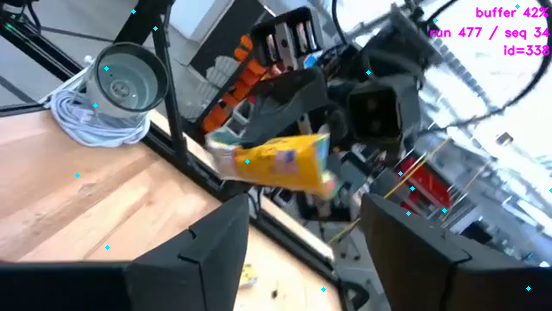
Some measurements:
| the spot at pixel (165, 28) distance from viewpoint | 53.7 cm. |
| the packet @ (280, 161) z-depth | 15.9 cm. |
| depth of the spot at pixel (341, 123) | 23.3 cm. |
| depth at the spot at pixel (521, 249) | 431.5 cm. |
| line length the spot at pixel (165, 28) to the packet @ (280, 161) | 50.4 cm. |
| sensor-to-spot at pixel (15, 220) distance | 30.8 cm. |
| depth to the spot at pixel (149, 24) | 52.8 cm. |
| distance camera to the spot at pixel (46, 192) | 35.8 cm. |
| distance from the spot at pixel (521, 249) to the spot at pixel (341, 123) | 575.4 cm. |
